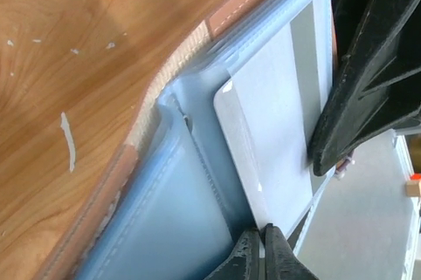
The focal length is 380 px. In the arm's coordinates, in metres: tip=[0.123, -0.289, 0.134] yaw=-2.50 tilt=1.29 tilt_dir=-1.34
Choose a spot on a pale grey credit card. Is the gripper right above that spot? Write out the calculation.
Pale grey credit card: at (279, 122)
Where the gripper would land: (88, 238)
Gap right in the picture ~ -0.027 m, after correcting for the viewing angle (in raw pixels, the point is right of the landing spot)
Gap up in the picture ~ 0.033 m
Picture right, in the arm's axes = (cos(yaw), sin(yaw)) = (cos(-2.50), sin(-2.50)) = (-0.801, -0.598)
Picture up, in the arm's axes = (-sin(yaw), cos(yaw)) = (0.598, -0.801)
Move = gap right * picture right + gap up * picture up = -0.027 * (-0.801, -0.598) + 0.033 * (0.598, -0.801) = (0.041, -0.010) m
Target = tip + move = (0.123, -0.289) + (0.041, -0.010) = (0.164, -0.299) m
Distance to move = sqrt(0.041**2 + (-0.010)**2) = 0.042 m
Lined up (within 0.02 m)? 0.042 >= 0.02, so no
